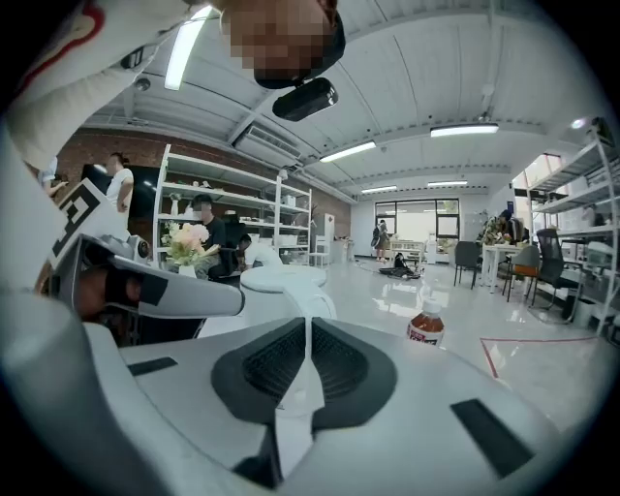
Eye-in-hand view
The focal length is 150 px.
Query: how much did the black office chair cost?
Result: Can't tell from the photo.
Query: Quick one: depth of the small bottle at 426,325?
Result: Roughly 0.18m
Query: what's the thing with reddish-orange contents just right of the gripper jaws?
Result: A bottle.
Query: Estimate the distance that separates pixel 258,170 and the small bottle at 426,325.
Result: Roughly 3.73m
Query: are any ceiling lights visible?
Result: Yes, several.
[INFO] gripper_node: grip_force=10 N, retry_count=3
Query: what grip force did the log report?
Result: The log reported a grip force of 10 N.
